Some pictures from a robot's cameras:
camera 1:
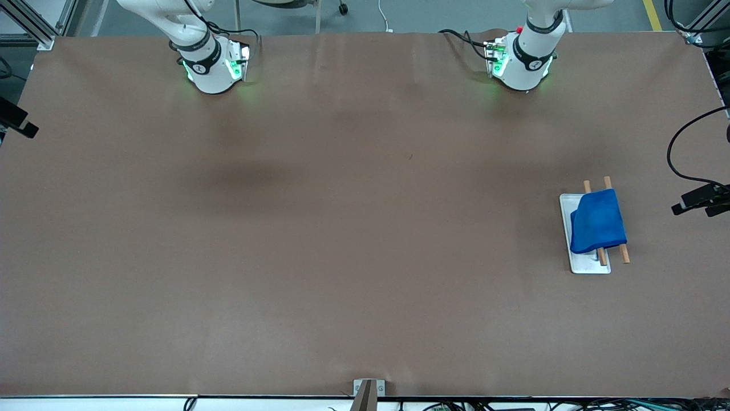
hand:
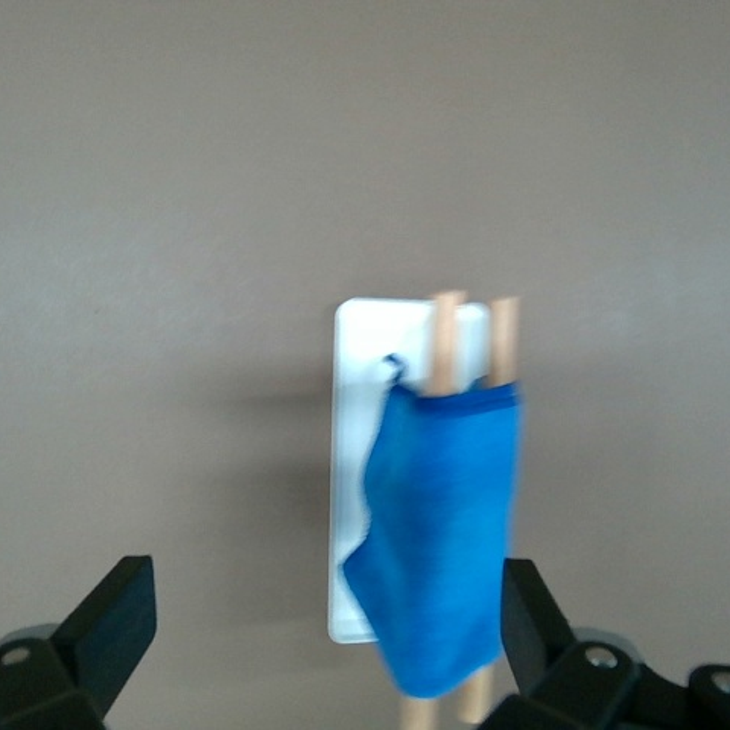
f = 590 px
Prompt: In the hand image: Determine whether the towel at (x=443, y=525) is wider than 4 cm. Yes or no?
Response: yes

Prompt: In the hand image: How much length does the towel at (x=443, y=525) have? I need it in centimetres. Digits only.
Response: 15.3

